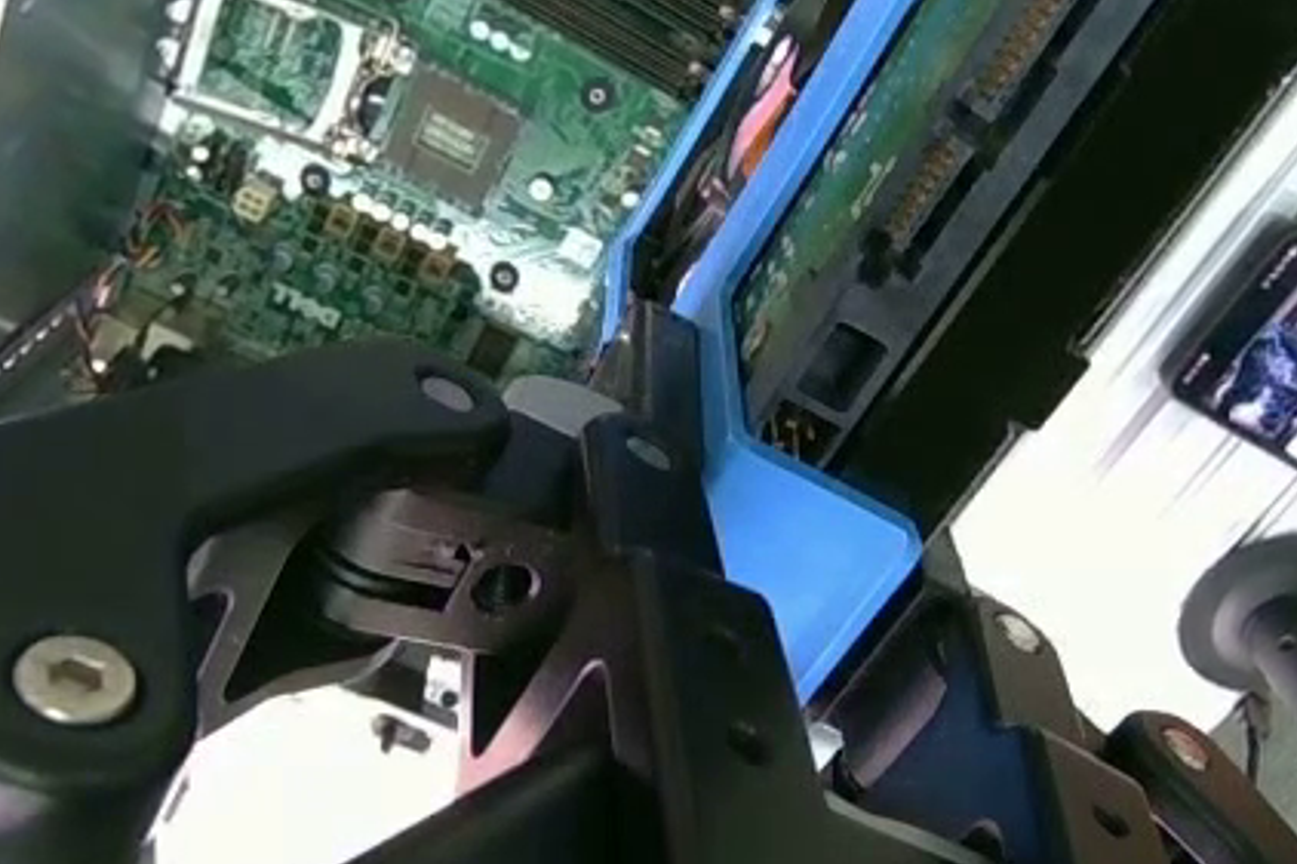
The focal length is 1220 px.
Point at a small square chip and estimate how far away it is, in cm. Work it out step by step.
Position in the image: (453, 133)
Opposite edges: (397, 116), (504, 162)
Apparent size = √((504 - 397)² + (162 - 116)²) = 116 px
True size ≈ 4.0 cm
Depth = focal length · true size / apparent size = 1220 · 4.0 / 116 = 42.1 cm
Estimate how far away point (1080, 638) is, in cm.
55.4
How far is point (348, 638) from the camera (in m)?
0.10
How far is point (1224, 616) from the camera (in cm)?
53.8
